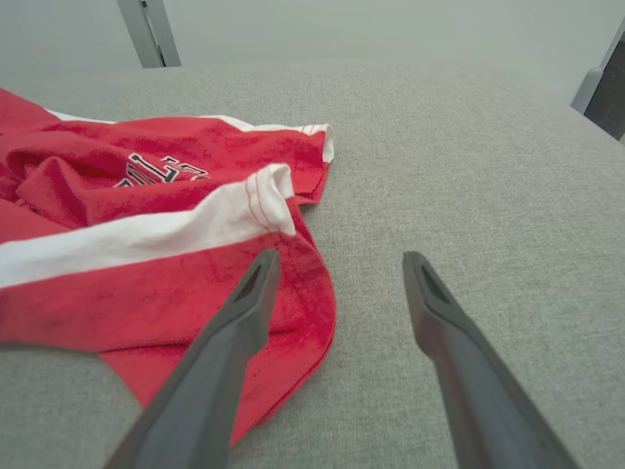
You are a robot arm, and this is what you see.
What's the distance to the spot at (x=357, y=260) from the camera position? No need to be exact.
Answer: 17 centimetres
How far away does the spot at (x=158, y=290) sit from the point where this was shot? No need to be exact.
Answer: 14 centimetres
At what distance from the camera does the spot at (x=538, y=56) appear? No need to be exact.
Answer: 67 centimetres
